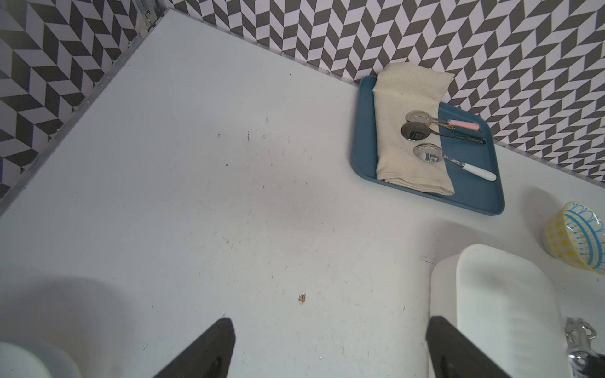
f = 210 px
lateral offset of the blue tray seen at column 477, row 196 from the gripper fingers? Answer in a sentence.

Measured sideways from the fingers, the position of the blue tray seen at column 477, row 196 is 31.8 centimeters right.

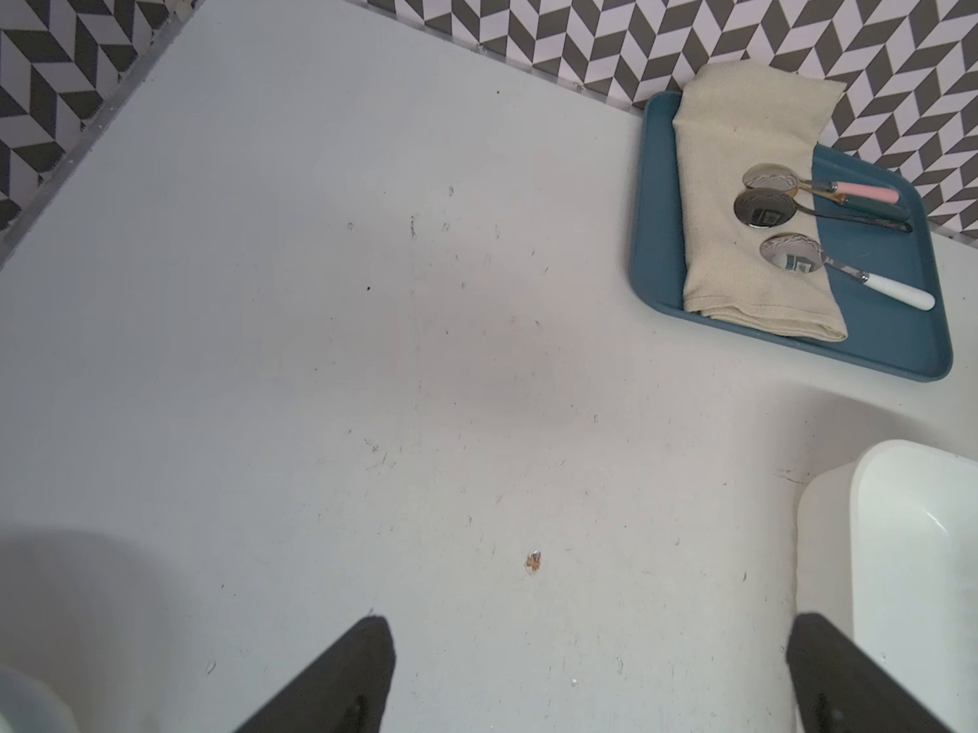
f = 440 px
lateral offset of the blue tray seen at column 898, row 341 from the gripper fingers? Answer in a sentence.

Measured sideways from the fingers, the position of the blue tray seen at column 898, row 341 is 31.7 centimeters right.

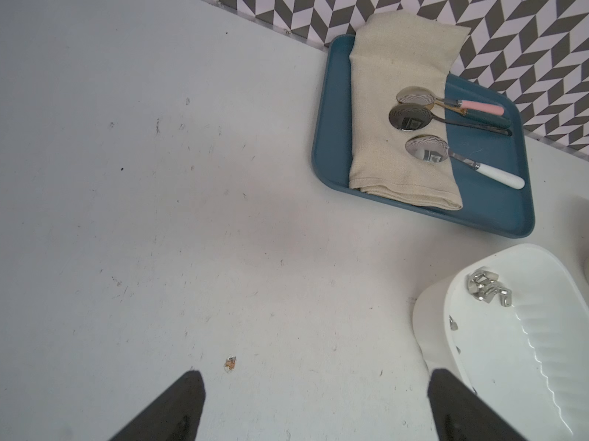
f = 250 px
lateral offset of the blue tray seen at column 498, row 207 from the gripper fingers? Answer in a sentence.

Measured sideways from the fingers, the position of the blue tray seen at column 498, row 207 is 27.9 centimeters right.

